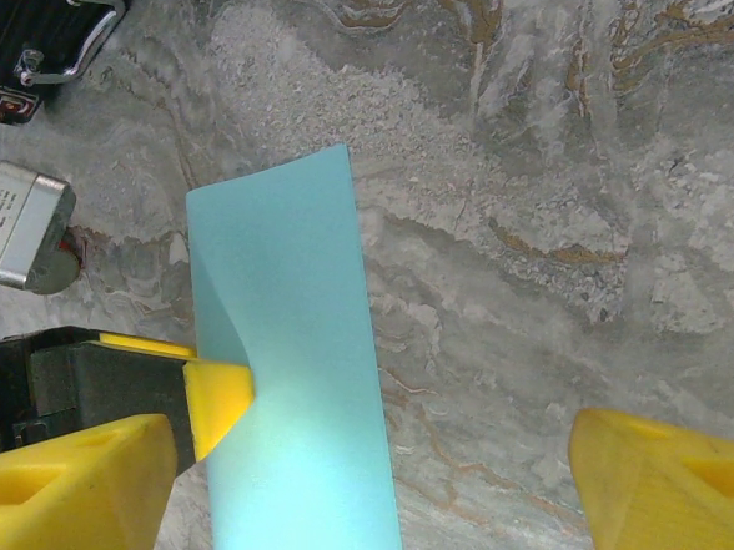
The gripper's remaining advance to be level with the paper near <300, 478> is 3 inches.
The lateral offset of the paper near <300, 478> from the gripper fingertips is 1 inch to the left.
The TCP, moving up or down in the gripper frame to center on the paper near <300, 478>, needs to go 4 inches down.
